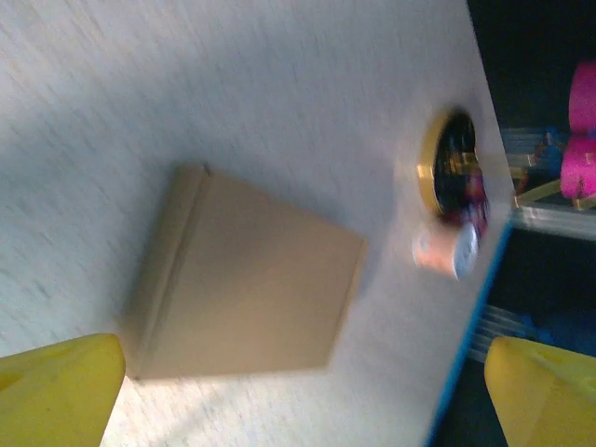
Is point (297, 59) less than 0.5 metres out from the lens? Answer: yes
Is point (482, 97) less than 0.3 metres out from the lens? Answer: no
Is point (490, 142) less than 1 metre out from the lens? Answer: yes
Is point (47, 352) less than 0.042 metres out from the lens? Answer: no
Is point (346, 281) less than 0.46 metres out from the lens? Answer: yes
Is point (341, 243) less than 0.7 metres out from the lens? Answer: yes
